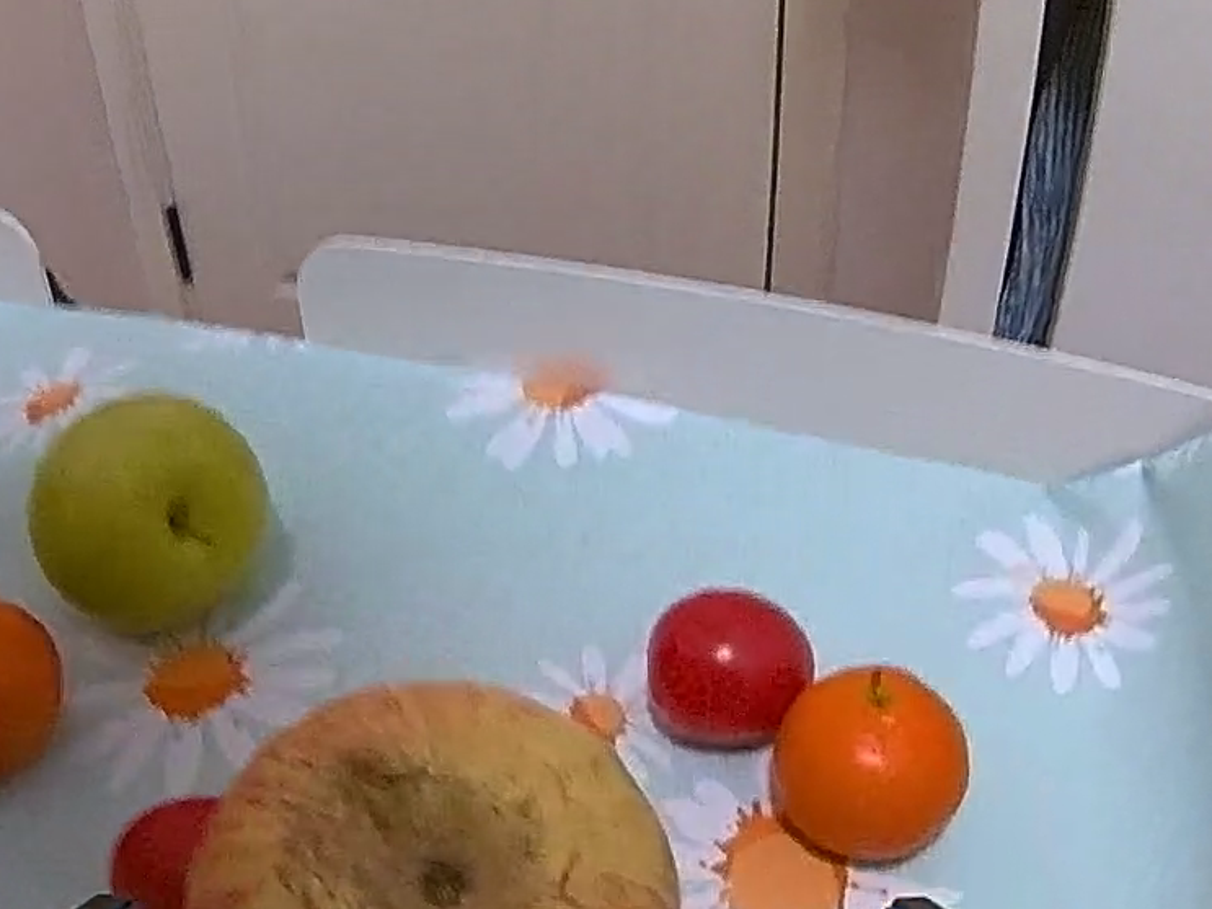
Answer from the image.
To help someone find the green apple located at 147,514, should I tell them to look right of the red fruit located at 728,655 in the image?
No.
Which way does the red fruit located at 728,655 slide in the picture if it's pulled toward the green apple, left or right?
Left.
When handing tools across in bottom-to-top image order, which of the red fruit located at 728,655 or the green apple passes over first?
The red fruit.
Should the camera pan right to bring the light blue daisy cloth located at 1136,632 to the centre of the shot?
Yes.
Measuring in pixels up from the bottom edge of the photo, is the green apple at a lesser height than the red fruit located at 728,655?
No.
